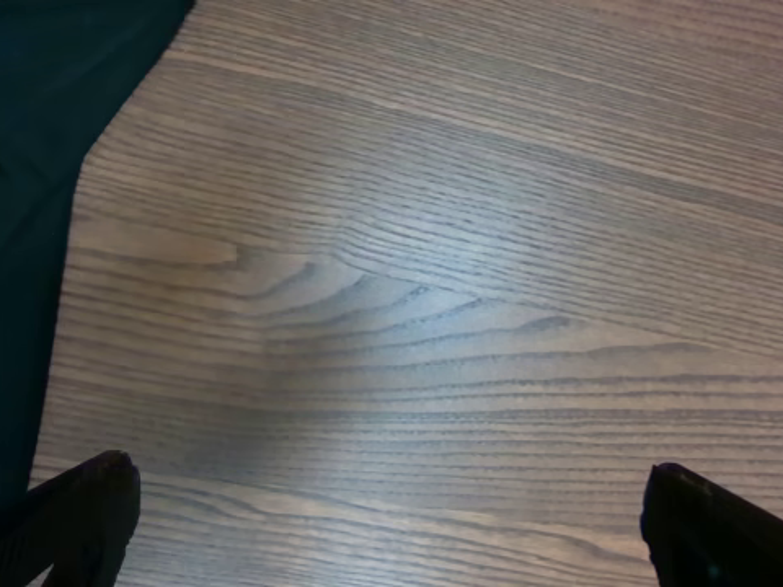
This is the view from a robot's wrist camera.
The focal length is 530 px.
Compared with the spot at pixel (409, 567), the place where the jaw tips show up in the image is higher.
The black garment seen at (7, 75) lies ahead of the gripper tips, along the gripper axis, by 19.5 cm.
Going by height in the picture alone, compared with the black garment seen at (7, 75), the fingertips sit lower.
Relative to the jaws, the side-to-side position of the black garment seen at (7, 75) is 18.2 cm left.
